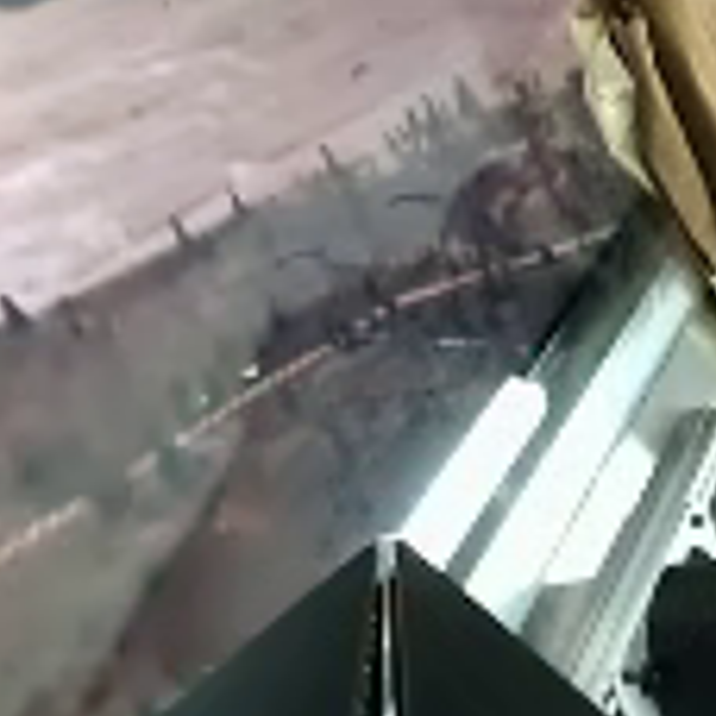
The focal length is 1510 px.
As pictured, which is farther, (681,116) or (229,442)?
(681,116)

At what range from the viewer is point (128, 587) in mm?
518

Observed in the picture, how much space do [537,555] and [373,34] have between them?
0.263 m

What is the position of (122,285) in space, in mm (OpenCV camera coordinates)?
(-83, -26, 537)

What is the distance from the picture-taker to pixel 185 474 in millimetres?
549

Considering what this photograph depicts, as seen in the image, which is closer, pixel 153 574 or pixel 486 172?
pixel 153 574

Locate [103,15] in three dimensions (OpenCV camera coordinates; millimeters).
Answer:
(-92, -124, 547)

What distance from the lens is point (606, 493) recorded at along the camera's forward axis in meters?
0.809

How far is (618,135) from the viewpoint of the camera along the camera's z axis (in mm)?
890

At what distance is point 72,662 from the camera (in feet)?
1.615

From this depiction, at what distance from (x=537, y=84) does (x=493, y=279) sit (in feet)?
0.433

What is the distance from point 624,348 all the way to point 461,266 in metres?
0.166

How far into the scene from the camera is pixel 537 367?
775 millimetres

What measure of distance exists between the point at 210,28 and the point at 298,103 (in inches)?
2.25

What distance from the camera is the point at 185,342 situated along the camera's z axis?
1.834ft

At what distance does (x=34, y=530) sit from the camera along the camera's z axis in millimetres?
488

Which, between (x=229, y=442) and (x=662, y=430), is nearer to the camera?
(x=229, y=442)

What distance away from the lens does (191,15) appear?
588 mm

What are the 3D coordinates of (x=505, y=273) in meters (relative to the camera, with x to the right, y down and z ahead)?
(0.075, -0.043, 0.762)

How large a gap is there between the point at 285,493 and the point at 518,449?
0.187 metres

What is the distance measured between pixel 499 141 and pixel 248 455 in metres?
0.272
